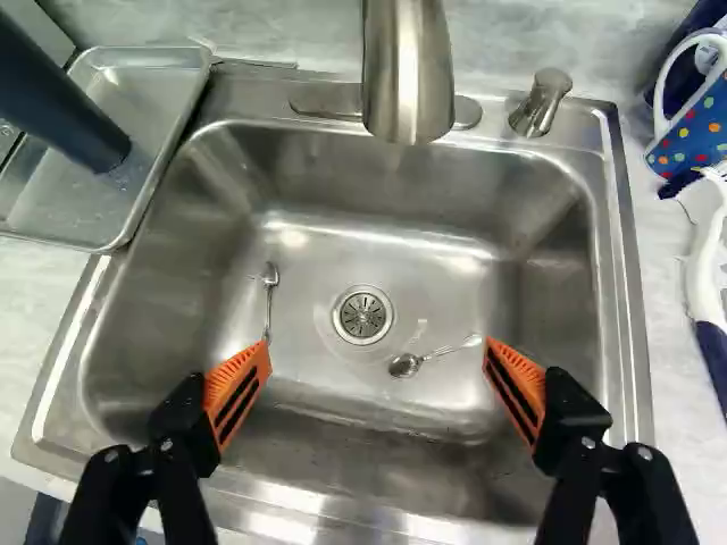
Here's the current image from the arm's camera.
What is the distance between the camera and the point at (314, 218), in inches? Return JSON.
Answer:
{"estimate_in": 21.2}
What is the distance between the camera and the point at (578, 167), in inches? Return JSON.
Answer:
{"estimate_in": 13.2}
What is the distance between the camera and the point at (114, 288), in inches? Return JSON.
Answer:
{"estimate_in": 12.5}
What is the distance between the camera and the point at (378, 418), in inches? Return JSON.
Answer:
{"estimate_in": 17.6}
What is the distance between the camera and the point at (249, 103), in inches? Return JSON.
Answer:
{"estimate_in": 15.1}
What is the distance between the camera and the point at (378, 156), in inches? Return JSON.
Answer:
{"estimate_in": 15.3}
